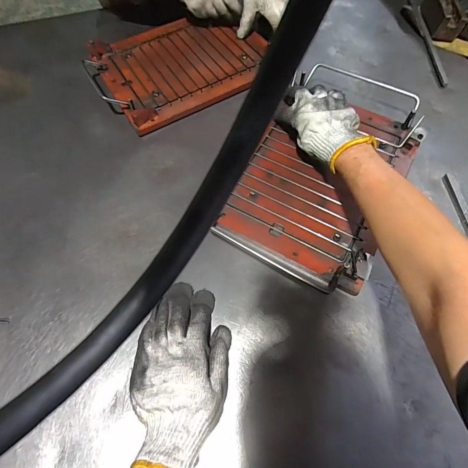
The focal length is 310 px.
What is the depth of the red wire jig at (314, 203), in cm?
45.2
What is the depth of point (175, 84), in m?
0.553
